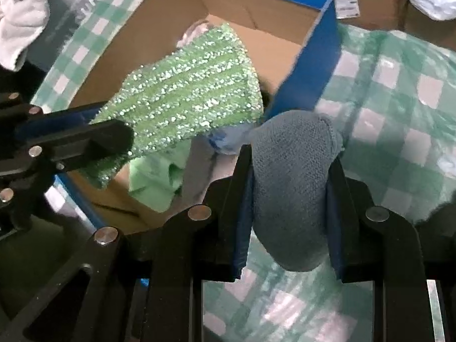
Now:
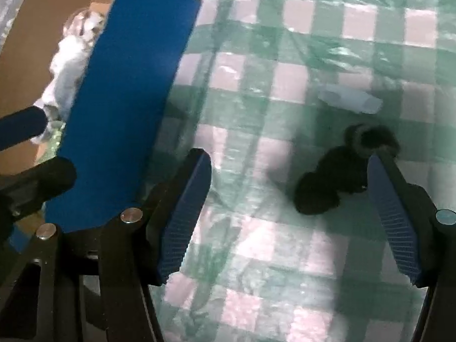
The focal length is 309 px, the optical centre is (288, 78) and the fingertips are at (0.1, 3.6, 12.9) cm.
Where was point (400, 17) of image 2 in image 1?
out of view
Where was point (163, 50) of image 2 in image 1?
[308, 91]
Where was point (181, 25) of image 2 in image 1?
[324, 71]
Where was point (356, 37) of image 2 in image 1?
out of view
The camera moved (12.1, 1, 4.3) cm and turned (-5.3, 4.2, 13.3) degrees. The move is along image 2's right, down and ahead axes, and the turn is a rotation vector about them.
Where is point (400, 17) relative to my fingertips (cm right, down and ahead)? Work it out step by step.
Same point in image 1: out of view, so can't triangulate
Depth by eye ≈ 26.7 cm
Right of the camera ≈ 10.3 cm
Down from the camera ≈ -5.6 cm
Offset = (right, down, depth) - fingertips = (10.3, -5.6, 26.7) - (0.1, 3.6, 12.9) = (10.2, -9.2, 13.8) cm
Would closing now pinch that exact spot? no
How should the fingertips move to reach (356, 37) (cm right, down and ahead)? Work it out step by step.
Same point in image 1: out of view, so can't triangulate
Depth by eye ≈ 27.4 cm
Right of the camera ≈ 6.2 cm
Down from the camera ≈ -3.7 cm
Offset = (right, down, depth) - fingertips = (6.2, -3.7, 27.4) - (0.1, 3.6, 12.9) = (6.1, -7.3, 14.5) cm
Would closing now pinch that exact spot? no
